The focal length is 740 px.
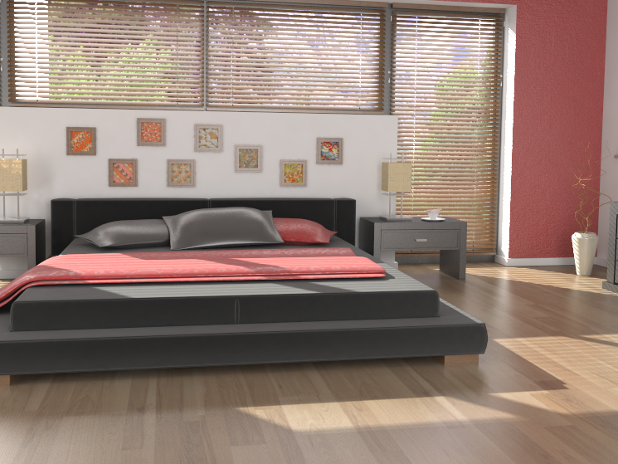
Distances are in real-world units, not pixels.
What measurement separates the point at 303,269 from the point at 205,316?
2.10 feet

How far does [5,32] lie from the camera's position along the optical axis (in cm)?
529

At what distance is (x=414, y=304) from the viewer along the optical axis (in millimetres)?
3352

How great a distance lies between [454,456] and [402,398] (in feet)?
1.73

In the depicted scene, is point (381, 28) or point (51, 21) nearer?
point (51, 21)

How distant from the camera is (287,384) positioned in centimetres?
299

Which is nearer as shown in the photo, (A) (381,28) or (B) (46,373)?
(B) (46,373)

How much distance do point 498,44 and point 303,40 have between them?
163 cm

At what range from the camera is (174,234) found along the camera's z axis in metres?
4.64

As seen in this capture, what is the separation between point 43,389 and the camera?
290cm

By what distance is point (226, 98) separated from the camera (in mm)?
5680

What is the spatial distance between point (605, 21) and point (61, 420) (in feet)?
17.3

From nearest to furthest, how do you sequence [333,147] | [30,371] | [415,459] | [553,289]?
[415,459]
[30,371]
[553,289]
[333,147]

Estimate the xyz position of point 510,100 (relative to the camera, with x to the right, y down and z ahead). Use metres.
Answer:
(1.64, -1.07, 5.93)

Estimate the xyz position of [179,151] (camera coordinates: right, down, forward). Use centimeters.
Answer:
(-94, -59, 533)

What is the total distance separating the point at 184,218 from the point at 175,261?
943mm

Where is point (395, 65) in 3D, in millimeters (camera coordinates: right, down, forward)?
(691, -1328, 5834)

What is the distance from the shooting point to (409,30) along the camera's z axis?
19.1 feet

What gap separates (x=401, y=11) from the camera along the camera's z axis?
229 inches

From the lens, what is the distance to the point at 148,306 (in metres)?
3.13

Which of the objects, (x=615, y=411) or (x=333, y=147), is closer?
(x=615, y=411)

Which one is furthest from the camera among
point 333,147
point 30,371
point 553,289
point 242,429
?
point 333,147

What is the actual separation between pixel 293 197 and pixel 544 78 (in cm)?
231
